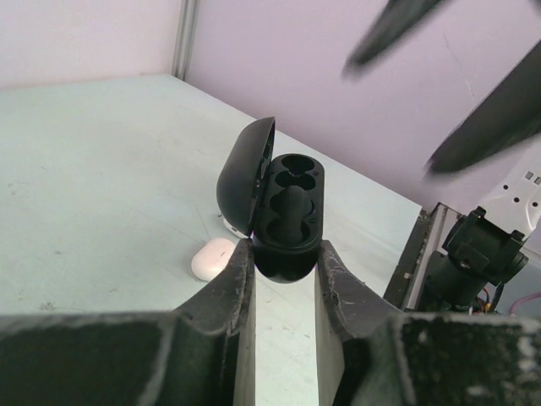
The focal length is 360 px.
Query: Order the lid seen at (x=239, y=182) and the spot at pixel (x=494, y=213) by distance to the camera: which is closest? Write missing for anything that's not in the picture.
Result: The lid seen at (x=239, y=182) is in front.
Query: At which pixel can you see a black charging case, and how far away, in mm? Write missing for anything that's not in the picture.
Result: (x=287, y=216), 125 millimetres
Query: how far is it the spot at pixel (x=424, y=217) to the spot at pixel (x=141, y=194)
A rough figure will do.
Result: About 527 millimetres, straight-line.
Query: What depth would a depth sensor at the camera report for the spot at pixel (x=24, y=173)? A rough figure will do.
Result: Approximately 486 millimetres.
